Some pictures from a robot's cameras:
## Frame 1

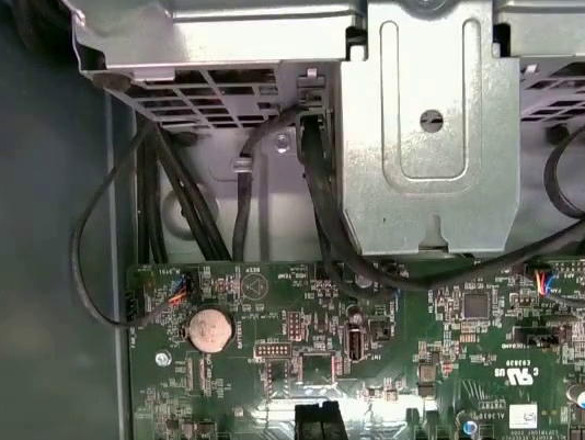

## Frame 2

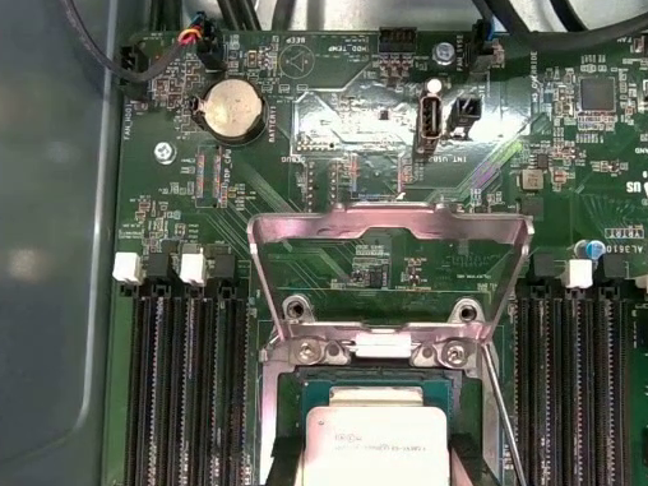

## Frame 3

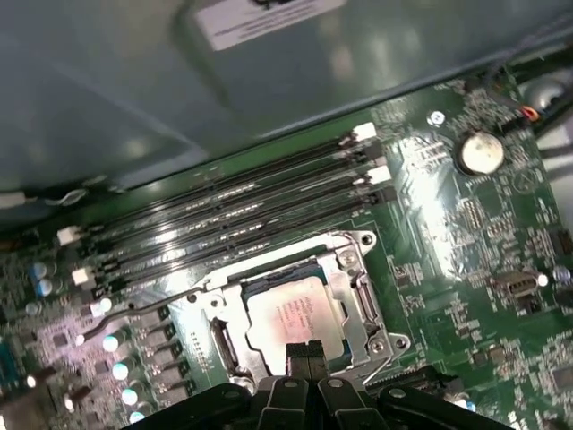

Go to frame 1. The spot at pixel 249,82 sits 0.140m from the camera.
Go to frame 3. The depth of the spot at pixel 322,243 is 0.178m.
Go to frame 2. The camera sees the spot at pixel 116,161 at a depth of 0.177m.
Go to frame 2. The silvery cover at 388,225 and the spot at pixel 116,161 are 0.096m apart.
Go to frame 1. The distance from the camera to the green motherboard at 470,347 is 0.199m.
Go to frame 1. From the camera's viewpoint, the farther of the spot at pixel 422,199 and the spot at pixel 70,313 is the spot at pixel 70,313.
